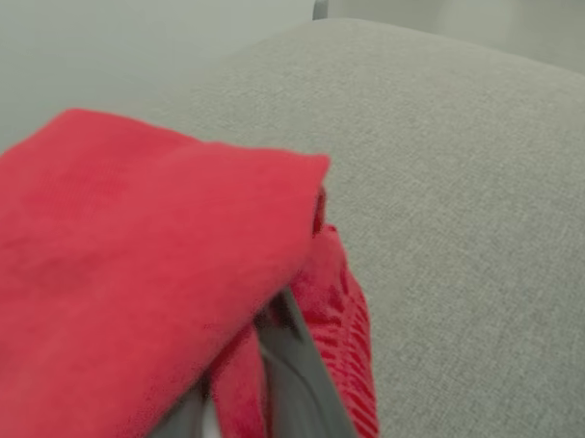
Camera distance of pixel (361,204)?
~29.1 centimetres

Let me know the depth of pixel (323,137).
~34.7 centimetres

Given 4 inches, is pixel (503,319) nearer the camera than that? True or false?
false

